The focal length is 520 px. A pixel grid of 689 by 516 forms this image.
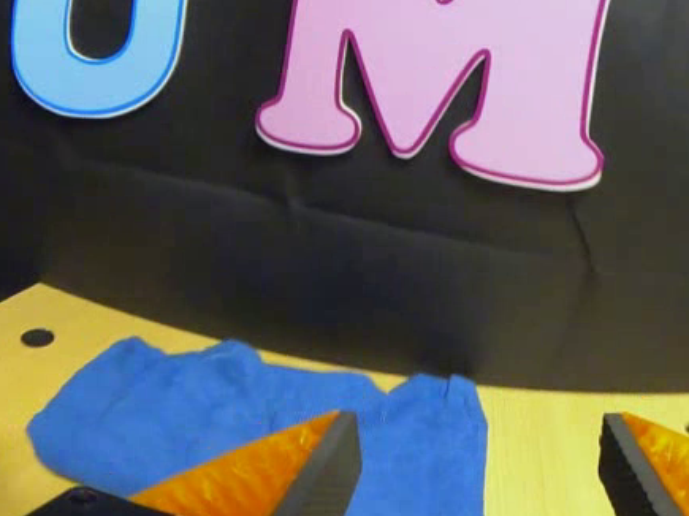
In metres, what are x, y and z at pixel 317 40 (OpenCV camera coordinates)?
(-0.038, -0.257, 0.493)

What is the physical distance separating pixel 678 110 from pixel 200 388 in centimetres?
66.9

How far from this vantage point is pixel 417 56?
18.55 inches

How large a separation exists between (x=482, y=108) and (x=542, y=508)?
46.9 cm

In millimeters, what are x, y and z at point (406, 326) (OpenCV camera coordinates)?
(73, 97, 616)

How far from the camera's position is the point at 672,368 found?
1.801 feet

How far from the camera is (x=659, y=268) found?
497 millimetres

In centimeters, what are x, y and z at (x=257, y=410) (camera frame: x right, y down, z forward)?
(-11.1, 20.7, 58.0)

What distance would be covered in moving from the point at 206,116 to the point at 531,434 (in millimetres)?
572

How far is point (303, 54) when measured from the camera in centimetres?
50.4

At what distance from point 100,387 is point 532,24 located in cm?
68.7

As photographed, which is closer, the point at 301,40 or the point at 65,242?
the point at 301,40

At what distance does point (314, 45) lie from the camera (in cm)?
49.6

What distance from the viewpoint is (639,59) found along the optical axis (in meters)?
0.41

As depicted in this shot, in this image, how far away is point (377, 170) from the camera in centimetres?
53.5

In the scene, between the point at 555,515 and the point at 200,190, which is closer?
the point at 555,515

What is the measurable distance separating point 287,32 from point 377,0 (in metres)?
0.11

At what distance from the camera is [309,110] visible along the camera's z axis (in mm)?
526

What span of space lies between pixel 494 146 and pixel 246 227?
31.4 centimetres

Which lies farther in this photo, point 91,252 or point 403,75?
point 91,252

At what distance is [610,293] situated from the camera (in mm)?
525
